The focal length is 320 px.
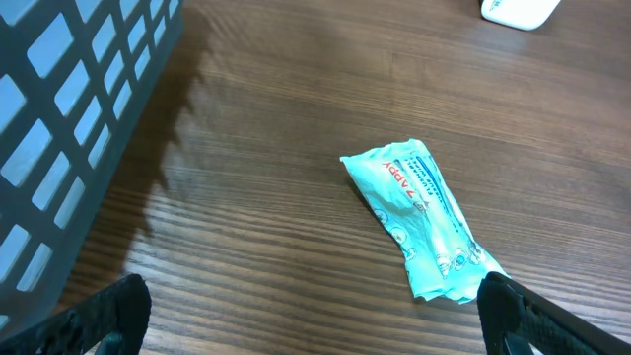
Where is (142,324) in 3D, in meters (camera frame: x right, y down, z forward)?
(-0.050, 0.042, 0.090)

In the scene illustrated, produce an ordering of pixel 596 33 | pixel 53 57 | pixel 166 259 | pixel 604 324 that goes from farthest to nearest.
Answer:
1. pixel 596 33
2. pixel 604 324
3. pixel 166 259
4. pixel 53 57

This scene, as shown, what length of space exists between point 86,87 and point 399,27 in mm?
347

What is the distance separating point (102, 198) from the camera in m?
0.214

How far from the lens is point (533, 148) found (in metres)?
0.318

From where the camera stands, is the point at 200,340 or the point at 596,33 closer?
the point at 200,340

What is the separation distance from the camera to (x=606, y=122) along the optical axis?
358mm

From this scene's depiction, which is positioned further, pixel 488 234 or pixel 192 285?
pixel 488 234

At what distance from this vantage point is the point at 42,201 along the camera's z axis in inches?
5.59

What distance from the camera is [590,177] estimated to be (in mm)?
310

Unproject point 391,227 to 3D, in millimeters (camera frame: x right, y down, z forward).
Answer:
(55, 36, 233)

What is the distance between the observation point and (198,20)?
0.336 meters

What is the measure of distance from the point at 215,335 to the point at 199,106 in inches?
7.22

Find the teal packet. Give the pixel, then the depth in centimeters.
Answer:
(424, 222), 20.5 centimeters

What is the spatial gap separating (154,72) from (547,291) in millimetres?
353

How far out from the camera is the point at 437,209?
206mm

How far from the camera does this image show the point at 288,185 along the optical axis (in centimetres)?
25.2

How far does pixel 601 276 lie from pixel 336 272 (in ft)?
0.716
